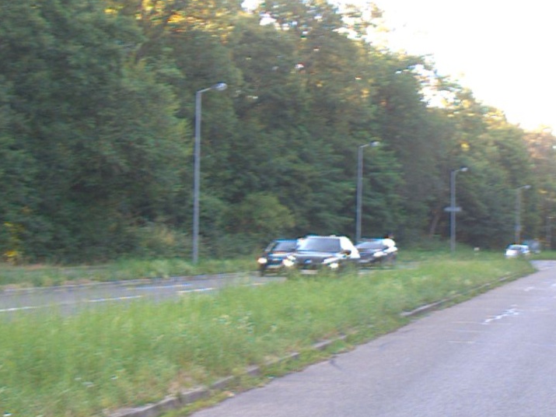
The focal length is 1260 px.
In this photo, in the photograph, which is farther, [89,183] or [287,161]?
[287,161]

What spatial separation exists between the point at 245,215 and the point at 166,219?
8.61m

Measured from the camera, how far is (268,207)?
75.0 meters

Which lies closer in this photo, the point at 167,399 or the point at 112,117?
the point at 167,399

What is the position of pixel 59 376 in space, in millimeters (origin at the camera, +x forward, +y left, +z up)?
(10414, 1818, -1337)

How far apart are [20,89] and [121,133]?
4.98 meters

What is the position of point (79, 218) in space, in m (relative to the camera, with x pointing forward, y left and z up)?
(49.95, 7.91, -0.36)

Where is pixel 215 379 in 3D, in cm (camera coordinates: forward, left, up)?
(1300, 65, -169)

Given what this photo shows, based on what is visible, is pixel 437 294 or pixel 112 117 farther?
pixel 112 117

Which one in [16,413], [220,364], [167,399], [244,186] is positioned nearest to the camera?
[16,413]

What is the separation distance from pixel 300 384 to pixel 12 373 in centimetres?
472

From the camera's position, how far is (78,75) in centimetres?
4550

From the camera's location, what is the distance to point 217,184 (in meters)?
73.9

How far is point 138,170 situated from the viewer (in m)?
48.6

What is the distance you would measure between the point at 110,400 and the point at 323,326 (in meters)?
8.39

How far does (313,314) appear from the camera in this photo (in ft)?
65.3

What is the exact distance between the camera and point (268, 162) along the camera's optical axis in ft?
252

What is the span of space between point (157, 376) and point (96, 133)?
3788 centimetres

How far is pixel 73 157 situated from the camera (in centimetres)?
4650

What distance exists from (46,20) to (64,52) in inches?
69.4

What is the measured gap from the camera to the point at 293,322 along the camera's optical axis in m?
17.9

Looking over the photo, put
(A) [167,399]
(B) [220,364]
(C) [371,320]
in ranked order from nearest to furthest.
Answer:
(A) [167,399] < (B) [220,364] < (C) [371,320]

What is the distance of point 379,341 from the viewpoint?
1988 cm
